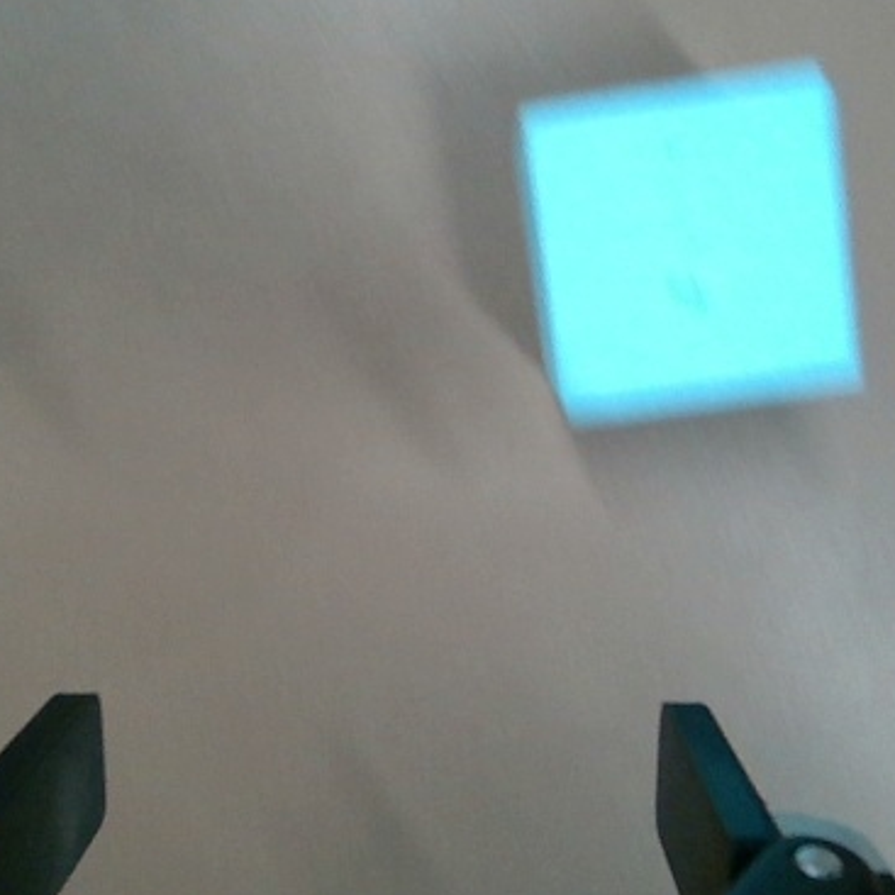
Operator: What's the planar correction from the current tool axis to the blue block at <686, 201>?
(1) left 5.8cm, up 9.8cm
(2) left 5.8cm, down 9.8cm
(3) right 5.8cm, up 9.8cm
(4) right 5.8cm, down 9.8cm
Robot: (3) right 5.8cm, up 9.8cm
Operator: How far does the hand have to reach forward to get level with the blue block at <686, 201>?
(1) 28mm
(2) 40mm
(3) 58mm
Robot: (1) 28mm
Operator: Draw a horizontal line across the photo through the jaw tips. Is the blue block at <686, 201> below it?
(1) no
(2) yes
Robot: (1) no
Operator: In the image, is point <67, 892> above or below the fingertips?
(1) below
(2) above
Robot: (1) below
